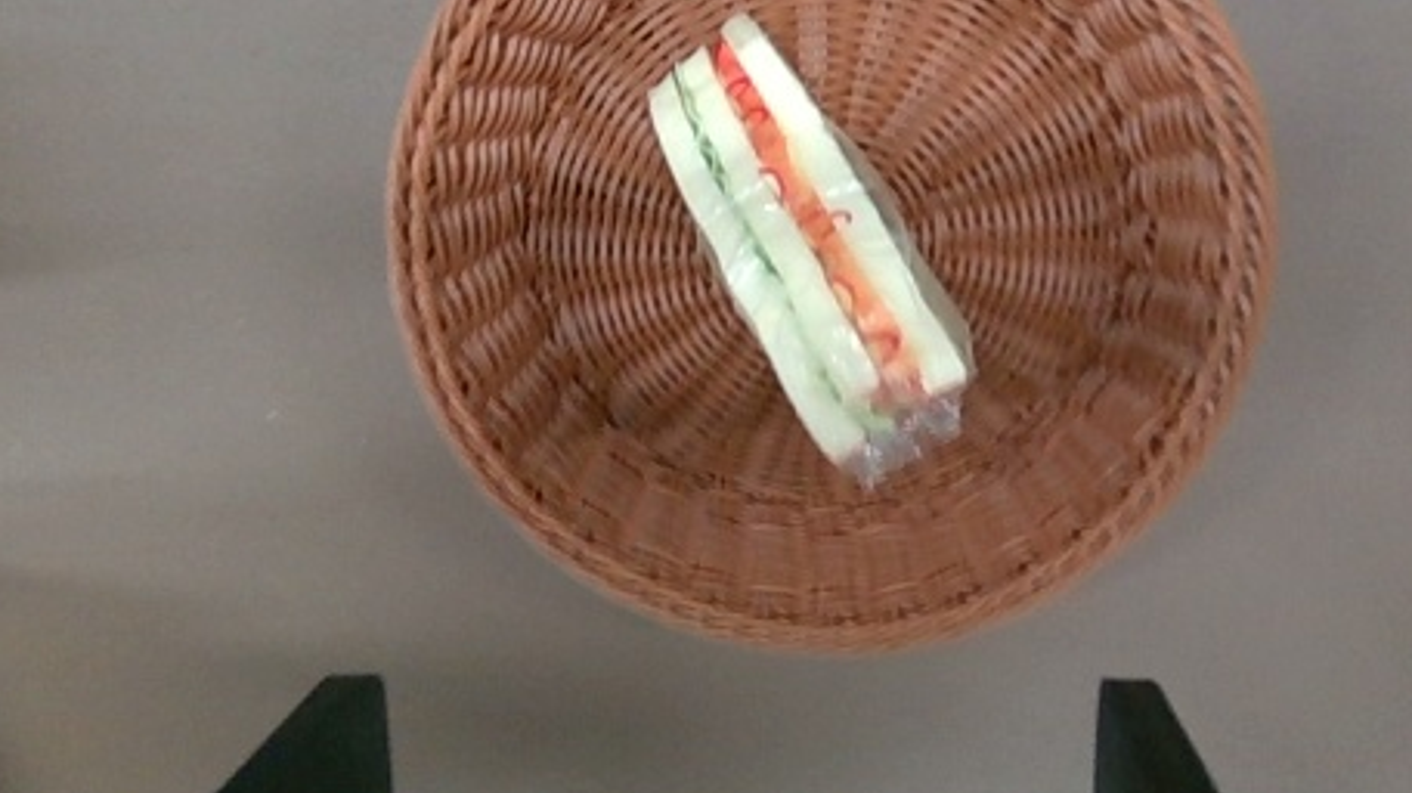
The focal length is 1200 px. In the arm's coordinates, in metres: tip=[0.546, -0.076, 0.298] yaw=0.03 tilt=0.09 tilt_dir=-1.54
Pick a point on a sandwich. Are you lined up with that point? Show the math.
Sandwich: pixel (809, 292)
Spot straight below the gripper: (794, 323)
Offset right in the image: about 0.004 m
Offset up in the image: about 0.008 m
Image right, in the arm's axes = (cos(yaw), sin(yaw)) = (cos(0.03), sin(0.03)) = (1.000, 0.030)
Image up, in the arm's axes = (-sin(yaw), cos(yaw)) = (-0.030, 1.000)
Move = offset right * image right + offset up * image up = 0.004 * (1.000, 0.030) + 0.008 * (-0.030, 1.000) = (0.004, 0.008) m
Target = tip + move = (0.546, -0.076) + (0.004, 0.008) = (0.550, -0.068) m
Length of the move = sqrt(0.004^2 + 0.008^2) = 0.009 m
Lined up (within 0.02 m)? 0.009 < 0.02, so yes
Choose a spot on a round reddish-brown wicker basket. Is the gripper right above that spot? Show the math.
Round reddish-brown wicker basket: pixel (481, 144)
Spot straight below the gripper: (794, 323)
Offset right in the image: about -0.107 m
Offset up in the image: about 0.044 m
Image right, in the arm's axes = (cos(yaw), sin(yaw)) = (cos(0.03), sin(0.03)) = (1.000, 0.030)
Image up, in the arm's axes = (-sin(yaw), cos(yaw)) = (-0.030, 1.000)
Move = offset right * image right + offset up * image up = -0.107 * (1.000, 0.030) + 0.044 * (-0.030, 1.000) = (-0.108, 0.041) m
Target = tip + move = (0.546, -0.076) + (-0.108, 0.041) = (0.438, -0.035) m
Length of the move = sqrt((-0.108)^2 + 0.041^2) = 0.116 m
Lined up (within 0.02 m)? 0.116 >= 0.02, so no
